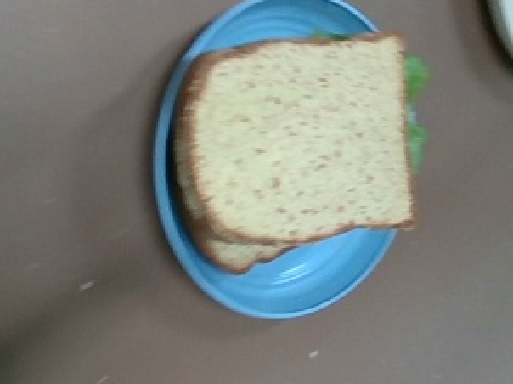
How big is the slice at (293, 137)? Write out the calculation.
Physical span ≈ 11.1 cm
Edges: (287, 42), (301, 243)
Apparent span = √((301 − 287)² + (243 − 42)²) = 201 px
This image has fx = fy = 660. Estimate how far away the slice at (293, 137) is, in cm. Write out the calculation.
Depth = focal length × physical span ÷ apparent span = 660 × 11.1 ÷ 201 = 36.4 cm
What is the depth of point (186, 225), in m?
0.381
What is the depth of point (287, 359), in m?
0.449
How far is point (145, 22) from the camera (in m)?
0.371
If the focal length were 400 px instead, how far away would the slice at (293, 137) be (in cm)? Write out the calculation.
Depth = focal length × physical span ÷ apparent span = 400 × 11.1 ÷ 201 = 22.1 cm
